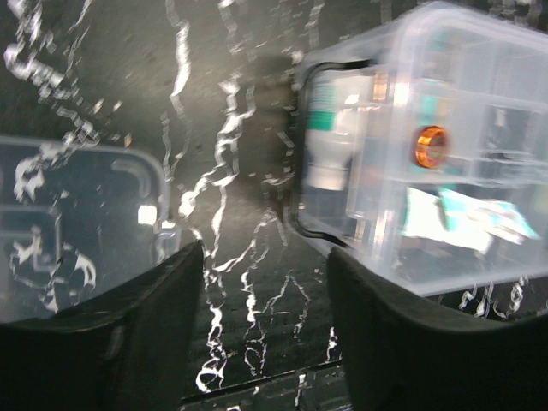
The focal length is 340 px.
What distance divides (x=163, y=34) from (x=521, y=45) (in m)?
0.225

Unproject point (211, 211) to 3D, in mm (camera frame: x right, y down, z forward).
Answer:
(-45, 3, 273)

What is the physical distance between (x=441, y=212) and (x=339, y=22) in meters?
0.176

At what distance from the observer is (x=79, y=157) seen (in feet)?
0.743

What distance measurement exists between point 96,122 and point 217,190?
0.321 feet

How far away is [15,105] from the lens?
0.678 feet

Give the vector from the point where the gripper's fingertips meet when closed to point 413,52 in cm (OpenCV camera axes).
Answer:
(7.4, -9.6, 1.5)

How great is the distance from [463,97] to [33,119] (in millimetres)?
265

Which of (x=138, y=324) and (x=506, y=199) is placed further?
(x=506, y=199)

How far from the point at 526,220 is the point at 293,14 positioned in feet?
0.768

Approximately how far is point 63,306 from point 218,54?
21.9 centimetres

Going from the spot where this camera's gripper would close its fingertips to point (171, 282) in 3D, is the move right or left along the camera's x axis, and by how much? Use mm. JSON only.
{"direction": "left", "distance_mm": 27}

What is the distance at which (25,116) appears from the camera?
0.210 m

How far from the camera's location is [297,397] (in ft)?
1.201

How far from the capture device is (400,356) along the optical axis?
2.48 inches

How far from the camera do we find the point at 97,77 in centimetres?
21.9

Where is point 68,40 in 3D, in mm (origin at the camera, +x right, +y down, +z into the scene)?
(-126, -105, 208)

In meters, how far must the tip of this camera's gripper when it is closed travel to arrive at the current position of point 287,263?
0.170

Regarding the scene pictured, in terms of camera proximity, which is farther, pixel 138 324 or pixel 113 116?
pixel 113 116

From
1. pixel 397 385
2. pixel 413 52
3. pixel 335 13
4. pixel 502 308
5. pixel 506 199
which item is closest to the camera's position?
pixel 397 385

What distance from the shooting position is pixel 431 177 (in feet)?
0.664

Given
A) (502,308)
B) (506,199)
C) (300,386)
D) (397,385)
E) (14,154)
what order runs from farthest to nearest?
(502,308), (300,386), (506,199), (14,154), (397,385)

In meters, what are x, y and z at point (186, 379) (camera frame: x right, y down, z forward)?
(-0.074, 0.157, 0.304)

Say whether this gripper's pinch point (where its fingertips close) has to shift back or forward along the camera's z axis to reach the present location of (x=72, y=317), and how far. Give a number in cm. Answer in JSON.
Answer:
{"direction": "back", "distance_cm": 8.2}

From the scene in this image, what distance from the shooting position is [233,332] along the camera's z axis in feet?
1.020

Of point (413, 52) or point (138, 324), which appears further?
point (413, 52)

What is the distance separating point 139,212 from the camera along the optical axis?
0.823 feet
